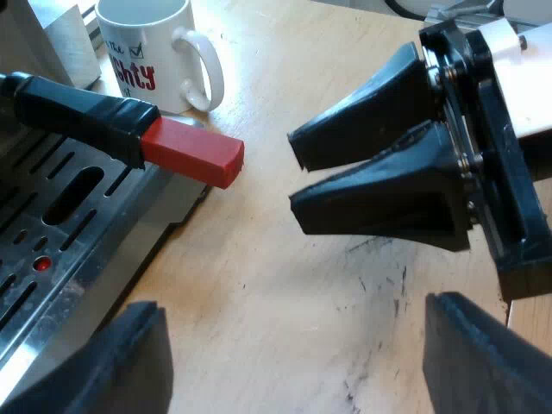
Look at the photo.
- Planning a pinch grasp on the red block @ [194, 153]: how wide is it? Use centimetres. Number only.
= 2.4
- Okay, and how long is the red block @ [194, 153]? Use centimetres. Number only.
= 4.9
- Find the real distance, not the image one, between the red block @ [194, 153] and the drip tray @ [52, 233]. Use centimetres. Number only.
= 14.7
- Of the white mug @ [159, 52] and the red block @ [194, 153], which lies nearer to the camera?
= red block
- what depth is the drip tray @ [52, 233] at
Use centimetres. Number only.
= 33.7
